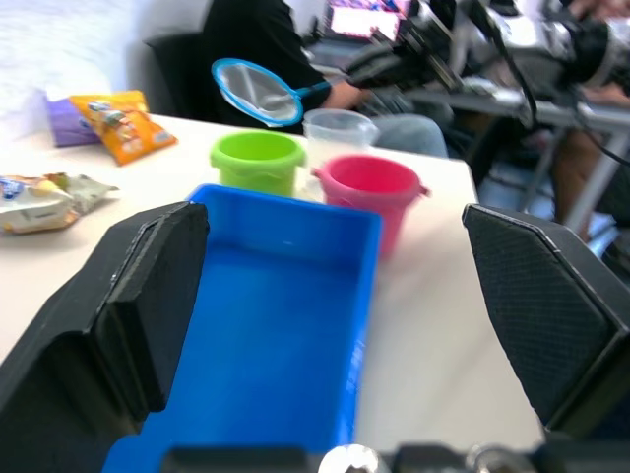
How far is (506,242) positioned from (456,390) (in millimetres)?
256

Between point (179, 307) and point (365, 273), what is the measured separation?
0.23m

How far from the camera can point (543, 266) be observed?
0.222ft

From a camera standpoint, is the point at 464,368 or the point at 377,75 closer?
the point at 464,368

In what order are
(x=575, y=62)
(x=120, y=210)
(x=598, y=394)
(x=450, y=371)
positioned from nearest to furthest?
(x=598, y=394) → (x=450, y=371) → (x=575, y=62) → (x=120, y=210)

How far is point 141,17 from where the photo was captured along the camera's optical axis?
915mm

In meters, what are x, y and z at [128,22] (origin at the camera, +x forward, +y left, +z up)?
(0.878, 0.419, 0.501)

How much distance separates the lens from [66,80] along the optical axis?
0.75 m

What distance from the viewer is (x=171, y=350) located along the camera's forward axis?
2.83 inches

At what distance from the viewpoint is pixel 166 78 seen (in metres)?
0.93

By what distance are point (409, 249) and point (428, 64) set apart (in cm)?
20.7

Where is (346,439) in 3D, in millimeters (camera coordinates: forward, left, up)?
(198, -19, -103)

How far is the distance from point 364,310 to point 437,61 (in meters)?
0.28

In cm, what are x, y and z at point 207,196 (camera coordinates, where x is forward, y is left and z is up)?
(39.7, 10.6, 4.4)

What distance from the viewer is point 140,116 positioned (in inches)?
25.09

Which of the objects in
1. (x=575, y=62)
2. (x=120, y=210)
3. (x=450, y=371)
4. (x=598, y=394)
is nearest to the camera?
(x=598, y=394)

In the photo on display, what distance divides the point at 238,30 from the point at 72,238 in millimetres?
717

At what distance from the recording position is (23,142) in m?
0.66

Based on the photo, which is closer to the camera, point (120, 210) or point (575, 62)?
point (575, 62)

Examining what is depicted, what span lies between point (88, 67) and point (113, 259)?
920 millimetres

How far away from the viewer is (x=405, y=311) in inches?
14.81

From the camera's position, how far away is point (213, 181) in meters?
0.58

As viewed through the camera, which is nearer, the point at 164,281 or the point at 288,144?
the point at 164,281
